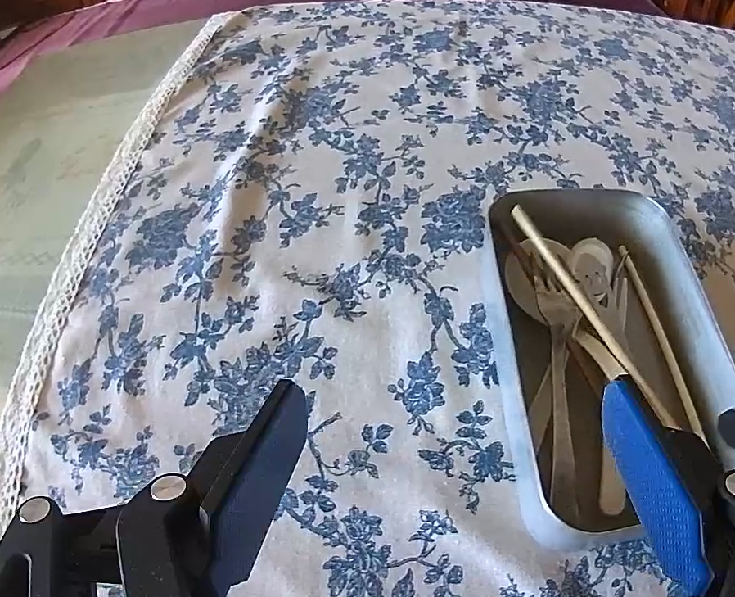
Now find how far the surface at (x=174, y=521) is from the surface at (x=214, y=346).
0.246 m

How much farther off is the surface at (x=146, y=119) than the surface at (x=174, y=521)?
0.410 m

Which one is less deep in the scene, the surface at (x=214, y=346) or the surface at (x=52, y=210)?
the surface at (x=214, y=346)

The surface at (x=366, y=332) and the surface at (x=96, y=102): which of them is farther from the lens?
the surface at (x=96, y=102)

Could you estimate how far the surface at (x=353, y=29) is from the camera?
0.571 m

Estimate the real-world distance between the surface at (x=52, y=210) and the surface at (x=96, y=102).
0.202 m

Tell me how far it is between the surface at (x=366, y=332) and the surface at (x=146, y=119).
0.367 m

